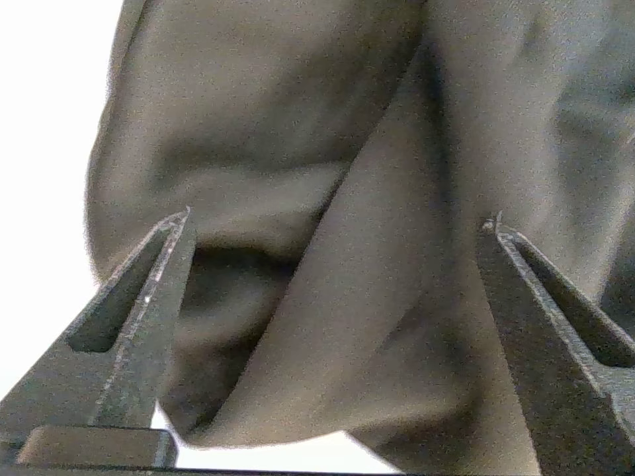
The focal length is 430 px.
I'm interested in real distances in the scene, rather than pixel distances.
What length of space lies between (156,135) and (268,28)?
0.196 ft

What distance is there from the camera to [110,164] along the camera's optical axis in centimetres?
16.5

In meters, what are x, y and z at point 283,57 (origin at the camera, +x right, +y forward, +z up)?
(-0.014, 0.171, 0.072)

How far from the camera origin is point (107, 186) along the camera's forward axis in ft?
0.548

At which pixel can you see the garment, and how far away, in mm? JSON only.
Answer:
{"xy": [288, 133], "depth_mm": 184}

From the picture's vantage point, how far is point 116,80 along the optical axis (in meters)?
0.158

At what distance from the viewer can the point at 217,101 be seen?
17.0 cm

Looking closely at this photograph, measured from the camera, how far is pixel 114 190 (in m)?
0.167

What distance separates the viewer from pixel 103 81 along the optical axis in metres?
0.161

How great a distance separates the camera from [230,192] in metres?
0.178

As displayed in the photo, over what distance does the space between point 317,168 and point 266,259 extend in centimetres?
4.5

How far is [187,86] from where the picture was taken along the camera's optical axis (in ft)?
0.540

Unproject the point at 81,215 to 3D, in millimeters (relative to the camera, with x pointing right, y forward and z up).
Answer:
(-97, 173, 9)

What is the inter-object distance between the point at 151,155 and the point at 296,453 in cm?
16.5
